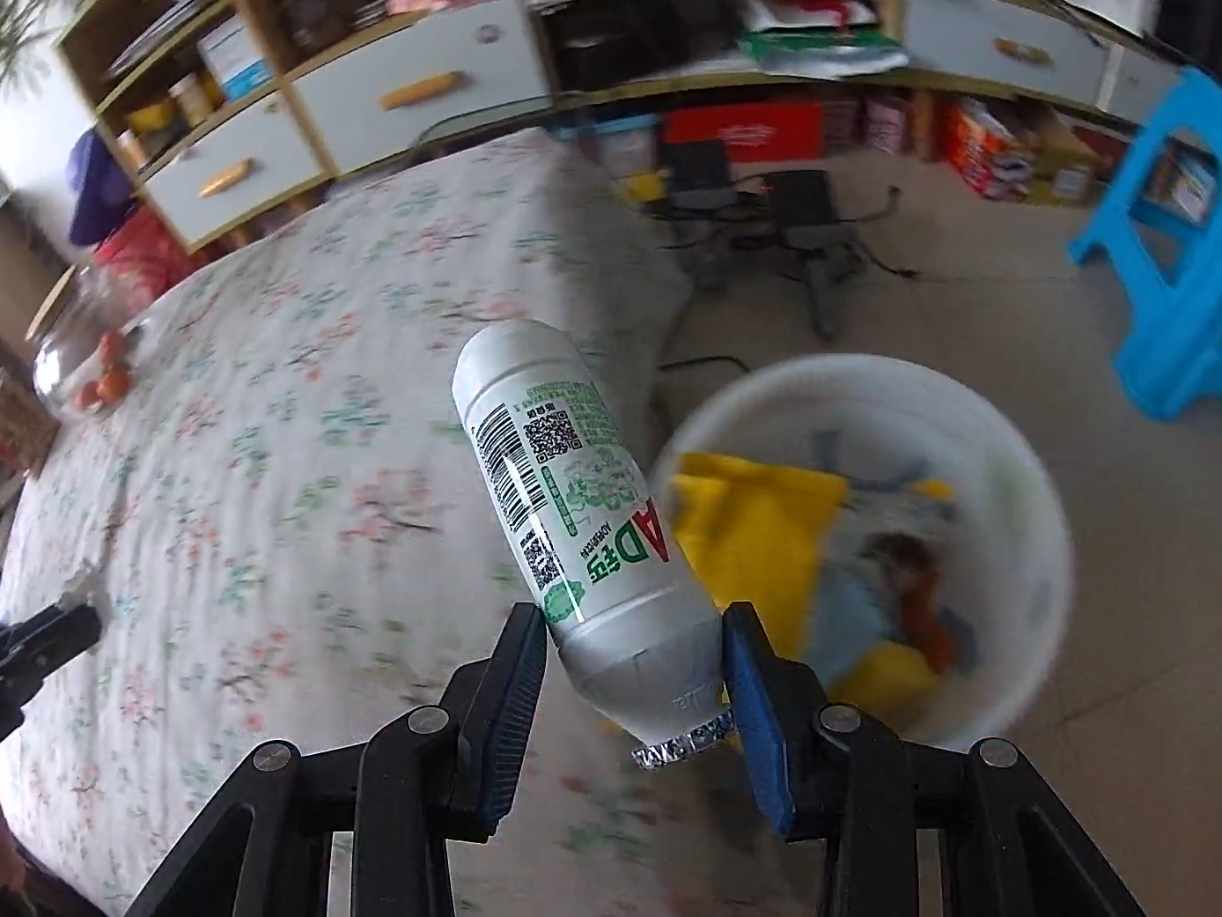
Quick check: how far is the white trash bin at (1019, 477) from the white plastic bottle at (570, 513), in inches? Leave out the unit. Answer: 8.2
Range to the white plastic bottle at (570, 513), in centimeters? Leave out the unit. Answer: 11.3
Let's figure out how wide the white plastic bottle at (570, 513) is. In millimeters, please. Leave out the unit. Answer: 33
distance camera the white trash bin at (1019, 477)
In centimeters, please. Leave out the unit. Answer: 20.1
